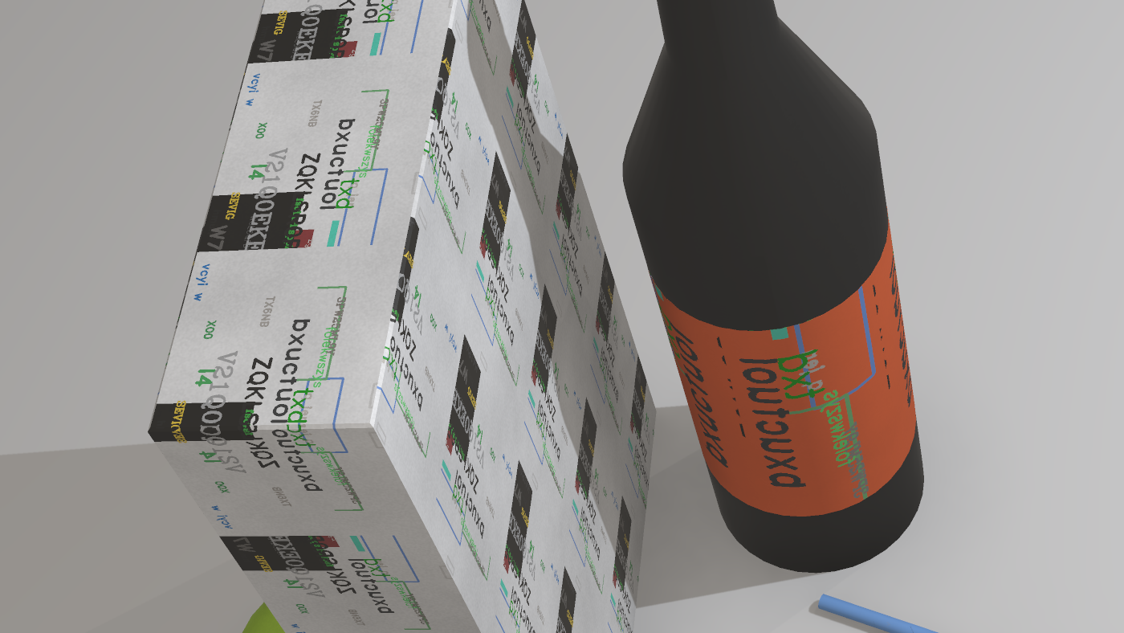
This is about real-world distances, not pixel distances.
Euclidean distance the spot at (x=632, y=401) to the spot at (x=621, y=564) = 2.4 inches.
the spot at (x=299, y=114) depth value = 21.0 inches.
the spot at (x=902, y=292) distance from the spot at (x=890, y=432) = 4.9 inches.
camera range gap the spot at (x=902, y=292) over the spot at (x=850, y=461) = 4.6 inches.
